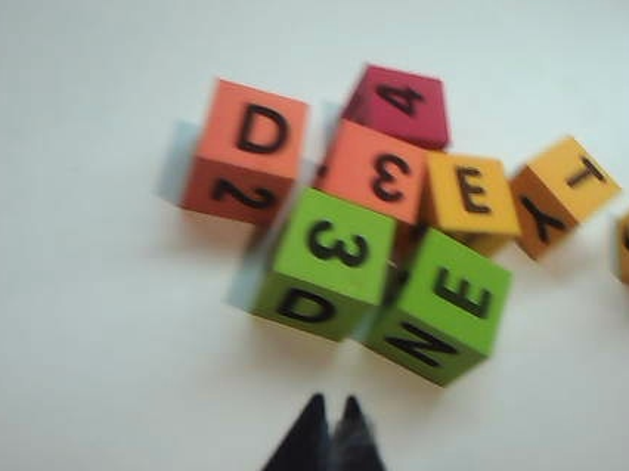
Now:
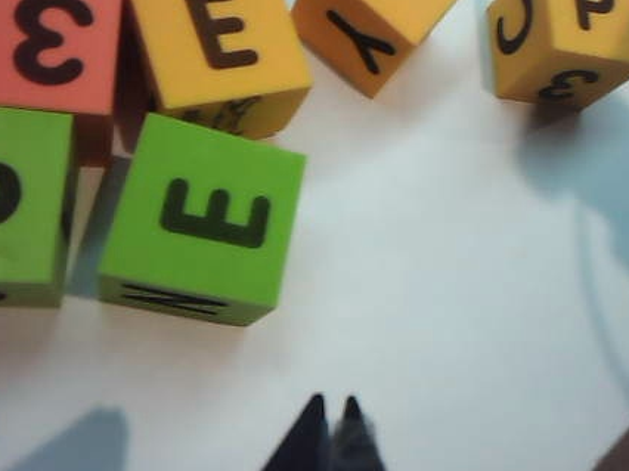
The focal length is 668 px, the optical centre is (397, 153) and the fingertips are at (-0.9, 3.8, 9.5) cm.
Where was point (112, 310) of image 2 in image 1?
[369, 355]
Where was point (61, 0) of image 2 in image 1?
[395, 160]
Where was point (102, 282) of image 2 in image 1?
[380, 326]
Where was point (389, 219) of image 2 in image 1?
[542, 343]
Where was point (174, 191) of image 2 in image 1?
[441, 274]
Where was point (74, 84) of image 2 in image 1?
[398, 204]
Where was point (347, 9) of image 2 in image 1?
[539, 197]
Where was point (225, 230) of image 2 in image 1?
[466, 303]
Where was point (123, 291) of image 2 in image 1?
[395, 332]
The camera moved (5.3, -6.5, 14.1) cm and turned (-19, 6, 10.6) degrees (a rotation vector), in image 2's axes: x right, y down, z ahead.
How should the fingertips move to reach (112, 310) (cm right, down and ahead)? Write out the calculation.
Same point in image 1: (369, 355)
Lens distortion: small
Corrected for the turn = (369, 355) rotated by (19, -6, -10.6) degrees = (317, 137)
Parallax in x = 317 - 112 = 205 px
Pixels from centre = 317 - 397 = -80 px
Depth = (focal length * move right - pixels from centre * move ahead) / parallax = (668 * 5.3 - (-80) * 14.1) / 205 = (3540.4 - (-1128)) / 205 = 4668.4 / 205 = 22.8 cm
Right of the camera = (x - centre x) * depth / focal length = (112 - 397) * 22.8 / 668 = -9.7 cm
Down from the camera = (y - centre y) * depth / focal length = (310 - 153) * 22.8 / 668 = 5.4 cm
Offset = (right, down, depth) - fingertips = (-9.7, 5.4, 22.8) - (-0.9, 3.8, 9.5) = (-8.8, 1.6, 13.3) cm
Between the fingers? no
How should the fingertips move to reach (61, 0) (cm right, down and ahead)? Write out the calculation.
Same point in image 1: (395, 160)
Lens distortion: small
Corrected for the turn = (395, 160) rotated by (19, -6, -10.6) degrees = (302, -62)
Parallax in x = 302 - 61 = 241 px
Pixels from centre = 302 - 397 = -95 px
Depth = (focal length * move right - pixels from centre * move ahead) / parallax = (668 * 5.3 - (-95) * 14.1) / 241 = (3540.4 - (-1339.5)) / 241 = 4879.9 / 241 = 20.2 cm
Right of the camera = (x - centre x) * depth / focal length = (61 - 397) * 20.2 / 668 = -10.2 cm
Down from the camera = (y - centre y) * depth / focal length = (0 - 153) * 20.2 / 668 = -4.6 cm
Offset = (right, down, depth) - fingertips = (-10.2, -4.6, 20.2) - (-0.9, 3.8, 9.5) = (-9.3, -8.4, 10.7) cm
Between the fingers? no
